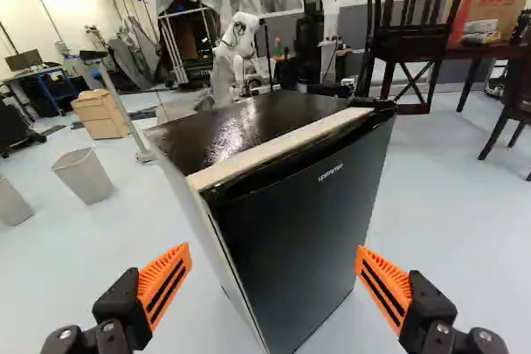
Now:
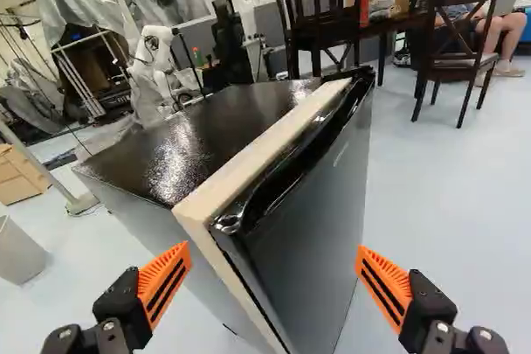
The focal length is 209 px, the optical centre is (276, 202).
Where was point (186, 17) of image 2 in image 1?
[279, 6]
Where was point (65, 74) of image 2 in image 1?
[165, 40]
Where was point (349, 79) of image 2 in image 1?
[371, 109]
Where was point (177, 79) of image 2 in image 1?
[253, 65]
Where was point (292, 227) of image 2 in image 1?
[261, 213]
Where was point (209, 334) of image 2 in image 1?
[208, 289]
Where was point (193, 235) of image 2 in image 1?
[195, 197]
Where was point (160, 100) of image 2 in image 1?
[233, 82]
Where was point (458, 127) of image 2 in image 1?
[528, 180]
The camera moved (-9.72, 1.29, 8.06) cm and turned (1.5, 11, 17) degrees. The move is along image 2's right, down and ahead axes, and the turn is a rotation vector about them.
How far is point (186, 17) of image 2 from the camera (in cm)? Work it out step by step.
In image 1: (279, 6)
Lens distortion: small
Without the rotation = (279, 6) rotated by (-1.5, -11, -17) degrees = (181, 22)
Disparity in x = 181 - 186 = -5 px, too small to triangulate
Estimated depth ≈ 314.8 cm
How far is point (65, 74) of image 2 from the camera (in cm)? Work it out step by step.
In image 1: (165, 40)
Lens distortion: too large to triangulate
Estimated depth ≈ 384.0 cm
